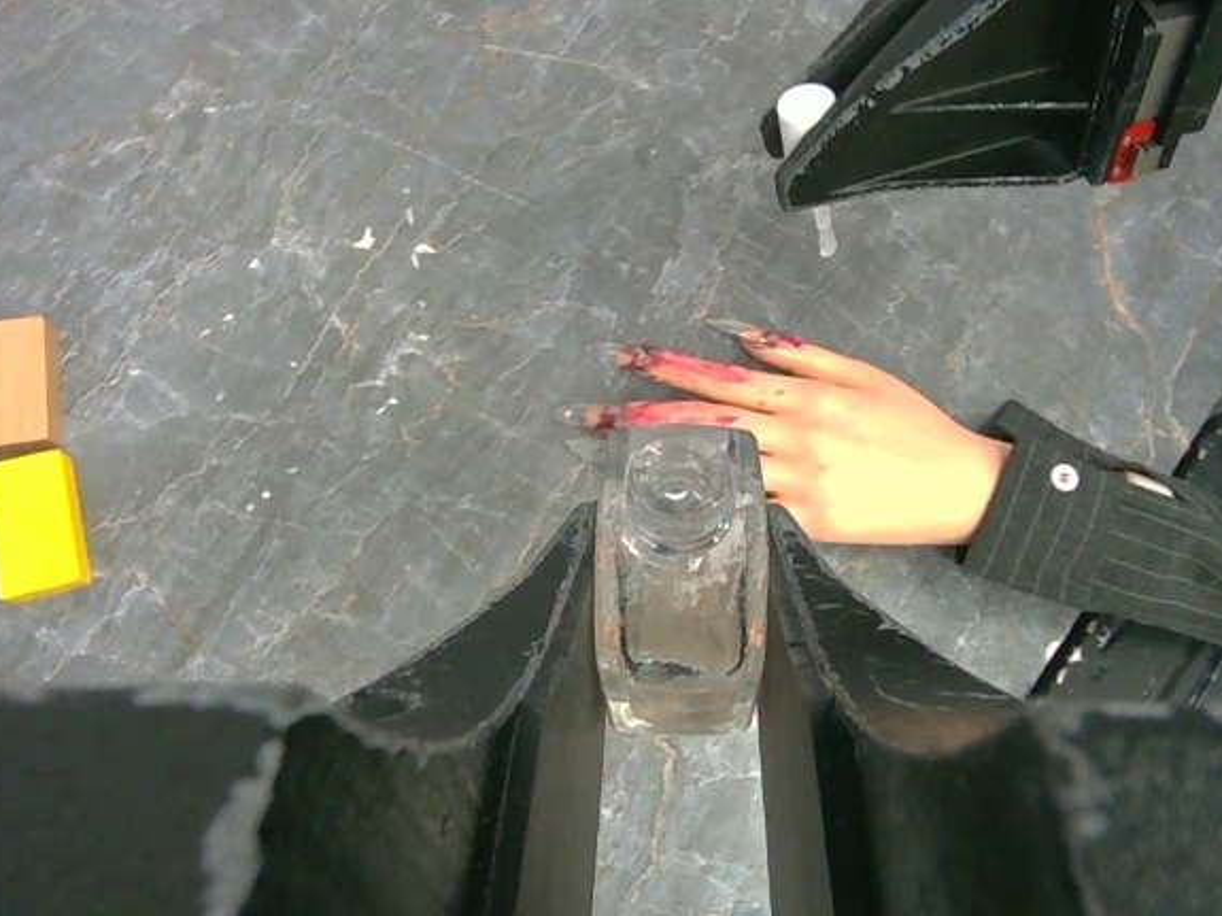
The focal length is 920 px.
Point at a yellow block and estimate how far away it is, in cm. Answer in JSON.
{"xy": [28, 485], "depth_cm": 32.7}
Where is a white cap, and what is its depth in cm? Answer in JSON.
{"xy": [810, 98], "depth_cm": 23.7}
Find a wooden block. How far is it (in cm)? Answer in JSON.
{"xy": [15, 394], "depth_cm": 33.6}
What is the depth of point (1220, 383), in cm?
49.2
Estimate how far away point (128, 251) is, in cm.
37.5
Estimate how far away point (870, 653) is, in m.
0.09
